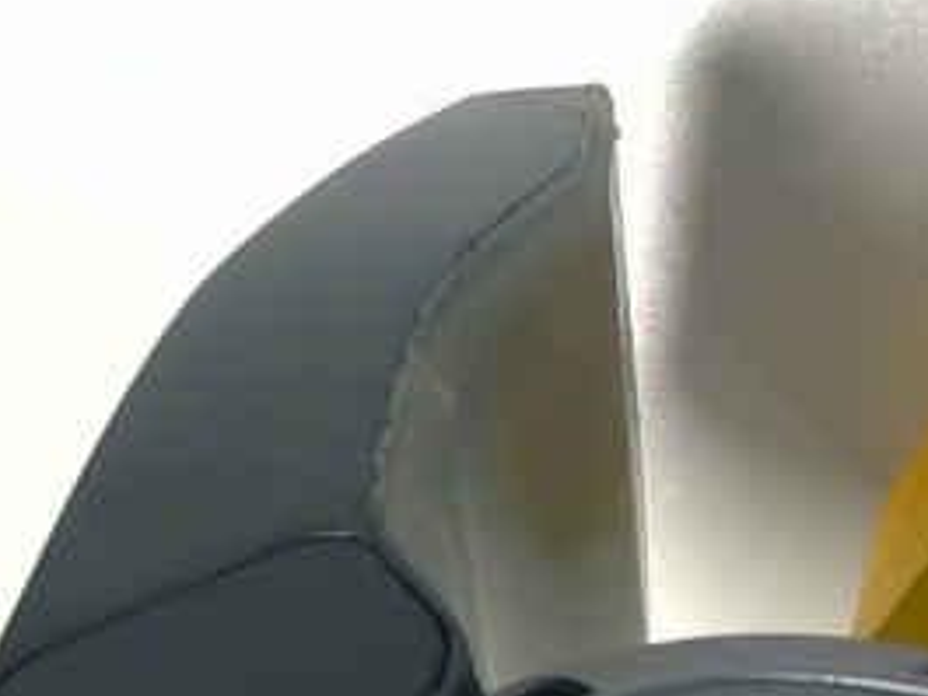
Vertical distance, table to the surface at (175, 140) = 0.0 centimetres
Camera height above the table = 16.6 centimetres
